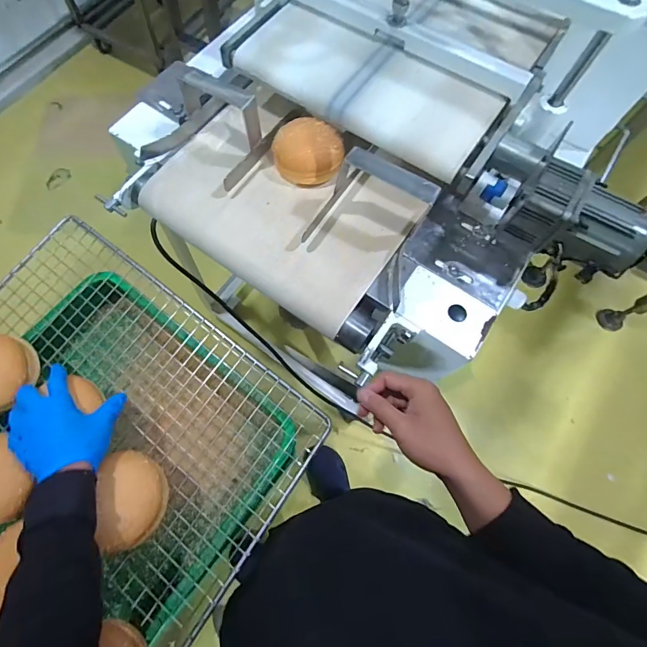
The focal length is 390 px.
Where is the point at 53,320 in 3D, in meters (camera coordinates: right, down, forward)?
(-0.410, -0.005, 0.557)

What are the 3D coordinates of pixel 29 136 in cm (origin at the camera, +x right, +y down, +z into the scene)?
(-150.7, -95.7, 180.3)

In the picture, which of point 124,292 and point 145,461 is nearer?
point 145,461

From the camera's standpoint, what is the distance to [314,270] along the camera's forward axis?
55.7 centimetres

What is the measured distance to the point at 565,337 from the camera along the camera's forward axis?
1.66m

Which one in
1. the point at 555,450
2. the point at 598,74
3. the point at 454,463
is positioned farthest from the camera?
the point at 555,450

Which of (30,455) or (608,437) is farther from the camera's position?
(608,437)

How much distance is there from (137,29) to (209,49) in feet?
5.47

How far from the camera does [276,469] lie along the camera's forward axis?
0.53 meters

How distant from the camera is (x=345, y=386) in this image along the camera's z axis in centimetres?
44.1

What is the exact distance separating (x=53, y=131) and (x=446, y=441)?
7.766 ft

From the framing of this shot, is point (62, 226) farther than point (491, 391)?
No

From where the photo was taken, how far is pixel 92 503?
0.41m

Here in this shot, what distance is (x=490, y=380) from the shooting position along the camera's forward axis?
1536 millimetres

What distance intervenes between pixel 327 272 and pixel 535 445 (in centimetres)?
126.4

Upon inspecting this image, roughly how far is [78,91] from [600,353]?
8.778 feet

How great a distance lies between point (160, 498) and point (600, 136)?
32.07 inches

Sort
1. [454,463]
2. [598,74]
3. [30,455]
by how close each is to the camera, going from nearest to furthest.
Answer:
[454,463] < [30,455] < [598,74]

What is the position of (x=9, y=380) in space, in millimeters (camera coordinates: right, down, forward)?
(-434, 78, 507)

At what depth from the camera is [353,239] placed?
1.865ft

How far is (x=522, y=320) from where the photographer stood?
161.4 centimetres

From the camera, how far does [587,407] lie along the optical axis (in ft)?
5.02
